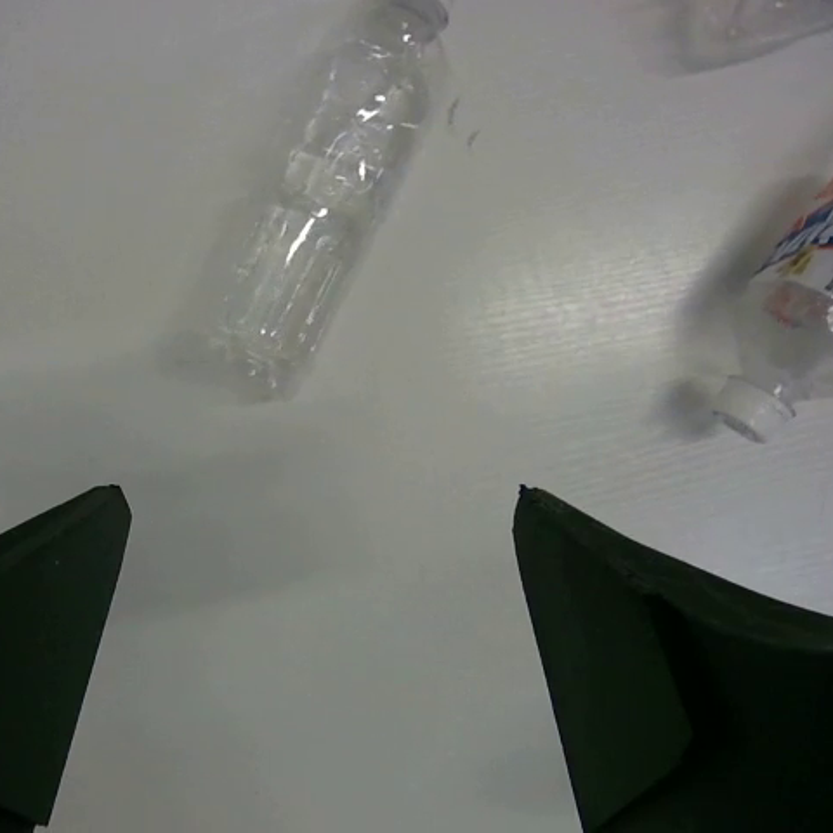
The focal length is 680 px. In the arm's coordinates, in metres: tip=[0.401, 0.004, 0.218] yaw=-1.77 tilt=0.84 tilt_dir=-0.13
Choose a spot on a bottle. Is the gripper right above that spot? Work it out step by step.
Bottle: pixel (356, 143)
Spot straight below the gripper: (361, 440)
Error right in the picture: about 0.000 m
Error up in the picture: about 0.150 m
Picture right, in the arm's axes = (cos(yaw), sin(yaw)) = (cos(-1.77), sin(-1.77)) = (-0.198, -0.980)
Picture up, in the arm's axes = (-sin(yaw), cos(yaw)) = (0.980, -0.198)
Move = error right * picture right + error up * picture up = 0.000 * (-0.198, -0.980) + 0.150 * (0.980, -0.198) = (0.147, -0.030) m
Target = tip + move = (0.401, 0.004) + (0.147, -0.030) = (0.548, -0.026) m
Length of the move = sqrt(0.147^2 + (-0.030)^2) = 0.150 m
Lined up (within 0.02 m)? 0.150 >= 0.02, so no
